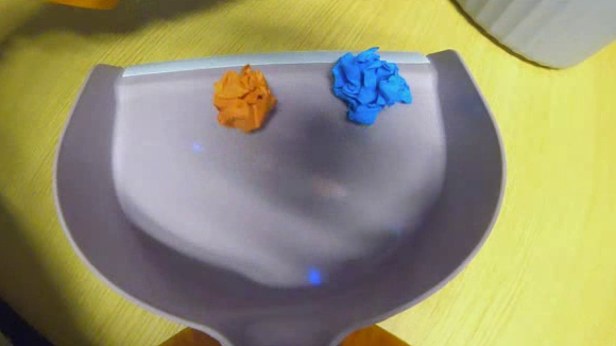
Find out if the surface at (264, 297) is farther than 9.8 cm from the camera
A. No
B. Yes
B
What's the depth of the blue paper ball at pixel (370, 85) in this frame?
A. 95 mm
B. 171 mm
B
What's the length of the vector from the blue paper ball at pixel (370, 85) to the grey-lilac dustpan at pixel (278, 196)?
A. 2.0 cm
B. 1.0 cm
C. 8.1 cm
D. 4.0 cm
C
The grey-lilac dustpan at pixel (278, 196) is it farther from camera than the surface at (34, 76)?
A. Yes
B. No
B
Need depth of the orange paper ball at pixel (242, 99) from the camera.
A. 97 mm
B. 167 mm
B
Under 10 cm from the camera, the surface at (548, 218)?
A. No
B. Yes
A
